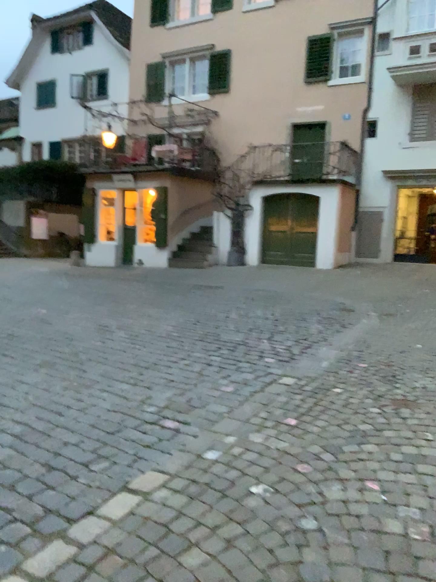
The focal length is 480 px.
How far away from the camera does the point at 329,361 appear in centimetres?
439

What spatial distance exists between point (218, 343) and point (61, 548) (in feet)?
10.5

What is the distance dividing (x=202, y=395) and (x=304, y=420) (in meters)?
0.82

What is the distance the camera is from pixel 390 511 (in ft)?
6.77

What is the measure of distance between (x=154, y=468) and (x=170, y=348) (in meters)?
2.36

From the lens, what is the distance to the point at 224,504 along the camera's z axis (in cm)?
214

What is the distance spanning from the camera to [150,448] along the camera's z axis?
8.84 feet

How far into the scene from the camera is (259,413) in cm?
317

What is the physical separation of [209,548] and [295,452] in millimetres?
880

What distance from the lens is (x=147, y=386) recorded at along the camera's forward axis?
3717 millimetres

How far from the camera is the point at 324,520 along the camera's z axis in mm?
2008

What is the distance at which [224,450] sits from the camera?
266cm

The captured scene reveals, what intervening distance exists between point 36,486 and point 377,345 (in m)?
3.65

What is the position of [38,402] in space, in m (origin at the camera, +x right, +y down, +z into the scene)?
(-1.23, 0.81, 3.33)

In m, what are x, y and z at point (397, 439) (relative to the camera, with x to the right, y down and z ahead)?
(1.03, 0.88, 2.76)

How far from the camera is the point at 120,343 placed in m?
4.89

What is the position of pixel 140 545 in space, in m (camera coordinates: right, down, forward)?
(-0.30, 1.02, 1.89)
